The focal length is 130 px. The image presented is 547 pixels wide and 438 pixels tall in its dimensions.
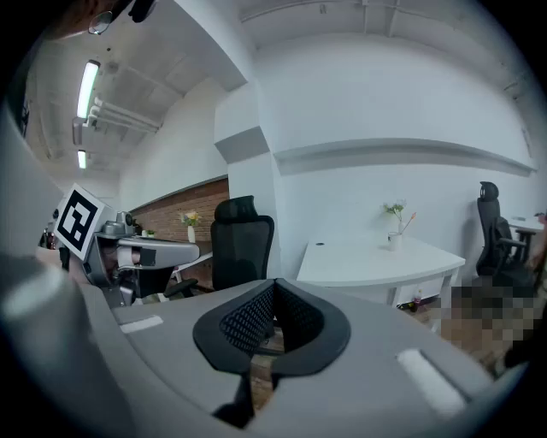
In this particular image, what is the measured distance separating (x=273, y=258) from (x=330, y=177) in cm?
75.3

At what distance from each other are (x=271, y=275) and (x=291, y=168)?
86.5 cm

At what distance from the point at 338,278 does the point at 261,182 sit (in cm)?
75.6

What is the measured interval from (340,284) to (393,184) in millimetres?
901

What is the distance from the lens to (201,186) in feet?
4.534

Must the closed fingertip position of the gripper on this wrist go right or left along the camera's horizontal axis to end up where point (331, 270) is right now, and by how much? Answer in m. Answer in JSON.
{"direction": "right", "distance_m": 0.251}

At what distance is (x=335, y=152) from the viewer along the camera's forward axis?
89.6 centimetres

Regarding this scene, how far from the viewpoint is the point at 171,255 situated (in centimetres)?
12.5

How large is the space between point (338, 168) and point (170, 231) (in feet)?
7.732

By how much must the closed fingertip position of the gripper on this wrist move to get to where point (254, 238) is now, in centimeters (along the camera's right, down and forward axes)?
(-11.9, 8.1, 68.1)

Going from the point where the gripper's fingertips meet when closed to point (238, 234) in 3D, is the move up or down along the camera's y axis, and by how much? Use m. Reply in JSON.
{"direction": "down", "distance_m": 0.067}

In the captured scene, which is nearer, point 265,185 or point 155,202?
point 265,185

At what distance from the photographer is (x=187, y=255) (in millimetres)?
142

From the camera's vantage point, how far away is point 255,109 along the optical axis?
0.739 meters

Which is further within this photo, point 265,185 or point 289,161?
point 289,161

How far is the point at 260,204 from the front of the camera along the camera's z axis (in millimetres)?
925

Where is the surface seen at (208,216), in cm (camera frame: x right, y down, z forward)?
(-75.7, -0.7, 137.4)

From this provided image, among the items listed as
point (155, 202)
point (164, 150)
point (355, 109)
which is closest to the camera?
point (355, 109)

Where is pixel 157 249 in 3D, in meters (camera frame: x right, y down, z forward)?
(-0.130, 0.036, 0.112)

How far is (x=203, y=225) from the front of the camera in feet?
4.630

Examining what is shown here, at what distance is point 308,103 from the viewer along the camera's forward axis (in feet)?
2.533

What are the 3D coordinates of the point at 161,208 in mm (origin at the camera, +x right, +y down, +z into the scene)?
(-1931, -142, 1779)

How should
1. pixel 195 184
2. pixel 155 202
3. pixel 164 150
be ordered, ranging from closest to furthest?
1. pixel 195 184
2. pixel 164 150
3. pixel 155 202

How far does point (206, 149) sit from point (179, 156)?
52.7cm

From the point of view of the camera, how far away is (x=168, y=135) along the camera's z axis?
1.428 m

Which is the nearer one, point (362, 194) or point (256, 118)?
point (256, 118)

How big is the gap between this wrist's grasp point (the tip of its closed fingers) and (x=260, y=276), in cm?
70.6
